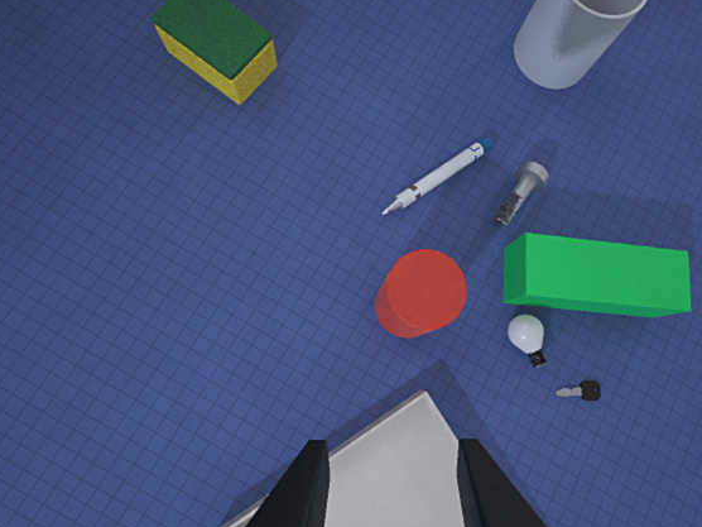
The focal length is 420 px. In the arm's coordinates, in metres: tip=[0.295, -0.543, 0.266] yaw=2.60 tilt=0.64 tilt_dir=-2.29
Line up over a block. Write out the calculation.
Block: at (596, 276)
Where the gripper would land if lowered straight down: (353, 396)
Gap right in the image ≈ 0.204 m
Gap up in the image ≈ 0.101 m
Image right, in the arm's axes = (cos(yaw), sin(yaw)) = (cos(2.60), sin(2.60)) = (-0.857, 0.516)
Image up, in the arm's axes = (-sin(yaw), cos(yaw)) = (-0.516, -0.857)
Move = gap right × image right + gap up × image up = 0.204 × (-0.857, 0.516) + 0.101 × (-0.516, -0.857) = (-0.227, 0.019) m
New position = tip + move = (0.295, -0.543) + (-0.227, 0.019) = (0.068, -0.524) m
Distance to move = √((-0.227)² + 0.019²) = 0.228 m
Lined up before moving (within 0.02 m)? 0.228 ≥ 0.02, so no
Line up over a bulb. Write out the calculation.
Bulb: at (528, 338)
Where the gripper would land if lowered straight down: (353, 396)
Gap right in the image ≈ 0.149 m
Gap up in the image ≈ 0.049 m
Image right, in the arm's axes = (cos(yaw), sin(yaw)) = (cos(2.60), sin(2.60)) = (-0.857, 0.516)
Image up, in the arm's axes = (-sin(yaw), cos(yaw)) = (-0.516, -0.857)
Move = gap right × image right + gap up × image up = 0.149 × (-0.857, 0.516) + 0.049 × (-0.516, -0.857) = (-0.153, 0.035) m
New position = tip + move = (0.295, -0.543) + (-0.153, 0.035) = (0.142, -0.508) m
Distance to move = √((-0.153)² + 0.035²) = 0.157 m
Lined up before moving (within 0.02 m)? 0.157 ≥ 0.02, so no
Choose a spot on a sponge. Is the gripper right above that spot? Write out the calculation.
Sponge: at (217, 42)
Where the gripper would land if lowered straight down: (353, 396)
Gap right in the image ≈ -0.119 m
Gap up in the image ≈ 0.303 m
Image right, in the arm's axes = (cos(yaw), sin(yaw)) = (cos(2.60), sin(2.60)) = (-0.857, 0.516)
Image up, in the arm's axes = (-sin(yaw), cos(yaw)) = (-0.516, -0.857)
Move = gap right × image right + gap up × image up = -0.119 × (-0.857, 0.516) + 0.303 × (-0.516, -0.857) = (-0.054, -0.321) m
New position = tip + move = (0.295, -0.543) + (-0.054, -0.321) = (0.241, -0.864) m
Distance to move = √((-0.054)² + (-0.321)²) = 0.326 m
Lined up (within 0.02 m)? 0.326 ≥ 0.02, so no
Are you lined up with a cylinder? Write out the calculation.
Cylinder: at (421, 293)
Where the gripper would land if lowered straight down: (353, 396)
Gap right in the image ≈ 0.044 m
Gap up in the image ≈ 0.077 m
Image right, in the arm's axes = (cos(yaw), sin(yaw)) = (cos(2.60), sin(2.60)) = (-0.857, 0.516)
Image up, in the arm's axes = (-sin(yaw), cos(yaw)) = (-0.516, -0.857)
Move = gap right × image right + gap up × image up = 0.044 × (-0.857, 0.516) + 0.077 × (-0.516, -0.857) = (-0.077, -0.043) m
New position = tip + move = (0.295, -0.543) + (-0.077, -0.043) = (0.218, -0.586) m
Distance to move = √((-0.077)² + (-0.043)²) = 0.088 m
Lined up (within 0.02 m)? 0.088 ≥ 0.02, so no
